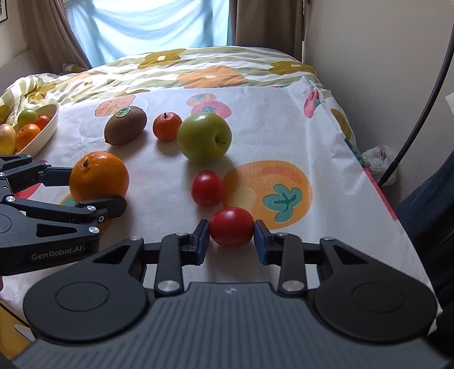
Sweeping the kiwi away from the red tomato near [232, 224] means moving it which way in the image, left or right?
left
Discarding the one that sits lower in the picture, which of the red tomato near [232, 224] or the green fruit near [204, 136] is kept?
the green fruit
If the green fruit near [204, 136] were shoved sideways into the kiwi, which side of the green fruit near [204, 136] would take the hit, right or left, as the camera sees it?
left
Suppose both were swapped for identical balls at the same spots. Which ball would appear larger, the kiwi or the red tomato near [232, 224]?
the red tomato
